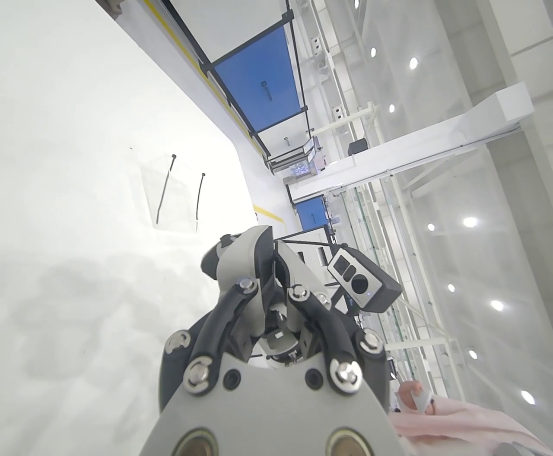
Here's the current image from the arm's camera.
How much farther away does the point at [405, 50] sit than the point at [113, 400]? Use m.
Approximately 2.76 metres.

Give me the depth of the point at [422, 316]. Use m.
Approximately 3.77 metres.

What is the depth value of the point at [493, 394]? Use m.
Approximately 2.97 metres.

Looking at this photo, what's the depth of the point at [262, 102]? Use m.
Approximately 2.46 metres.

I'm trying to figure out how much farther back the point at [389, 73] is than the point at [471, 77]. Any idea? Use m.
Approximately 0.99 metres.

